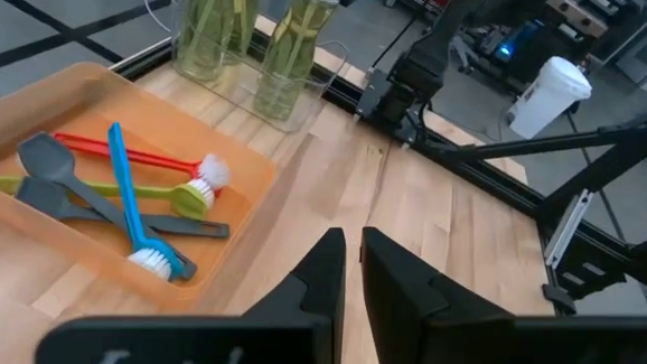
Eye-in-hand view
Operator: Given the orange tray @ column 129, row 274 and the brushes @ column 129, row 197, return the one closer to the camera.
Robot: The orange tray is nearer.
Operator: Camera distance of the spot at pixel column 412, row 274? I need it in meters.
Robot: 0.074m or so.
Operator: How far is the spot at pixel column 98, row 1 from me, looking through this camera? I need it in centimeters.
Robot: 201.1cm.
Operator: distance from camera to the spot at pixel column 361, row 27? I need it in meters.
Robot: I'd say 3.358m.
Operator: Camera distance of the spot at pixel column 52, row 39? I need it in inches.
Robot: Looks like 65.7in.
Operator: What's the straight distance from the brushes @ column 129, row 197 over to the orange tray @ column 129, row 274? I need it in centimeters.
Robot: I'd say 8.6cm.
